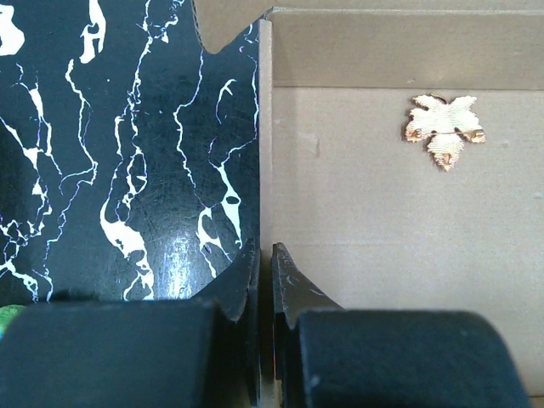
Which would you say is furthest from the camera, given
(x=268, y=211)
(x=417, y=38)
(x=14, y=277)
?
(x=14, y=277)

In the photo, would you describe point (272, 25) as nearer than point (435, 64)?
Yes

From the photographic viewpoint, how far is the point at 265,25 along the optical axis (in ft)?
0.462

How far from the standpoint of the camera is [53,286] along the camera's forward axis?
0.180 meters

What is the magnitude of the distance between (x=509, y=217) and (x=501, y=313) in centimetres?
5.4

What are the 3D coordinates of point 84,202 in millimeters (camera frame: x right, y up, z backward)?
(-106, 2, -184)

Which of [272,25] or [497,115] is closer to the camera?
[272,25]

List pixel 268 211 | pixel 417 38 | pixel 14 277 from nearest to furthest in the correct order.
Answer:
1. pixel 268 211
2. pixel 417 38
3. pixel 14 277

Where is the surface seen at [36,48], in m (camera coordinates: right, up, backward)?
(-0.137, 0.092, -0.190)

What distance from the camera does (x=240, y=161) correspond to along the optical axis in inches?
7.46

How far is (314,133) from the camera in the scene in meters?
0.188

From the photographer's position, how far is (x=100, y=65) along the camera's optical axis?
0.626 feet

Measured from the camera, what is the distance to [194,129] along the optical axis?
19.0 cm

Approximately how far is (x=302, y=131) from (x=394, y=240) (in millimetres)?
81

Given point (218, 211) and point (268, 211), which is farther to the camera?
point (218, 211)

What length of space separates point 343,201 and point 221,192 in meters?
0.069

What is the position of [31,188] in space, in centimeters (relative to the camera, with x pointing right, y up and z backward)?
(-13.5, 1.1, -18.4)

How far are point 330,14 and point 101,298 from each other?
0.600 ft

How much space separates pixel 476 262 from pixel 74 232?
22.6cm

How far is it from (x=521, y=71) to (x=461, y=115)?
35 millimetres

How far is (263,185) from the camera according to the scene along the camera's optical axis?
0.431ft

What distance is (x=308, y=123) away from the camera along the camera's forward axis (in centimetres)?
18.9

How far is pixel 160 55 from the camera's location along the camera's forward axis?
0.193 m
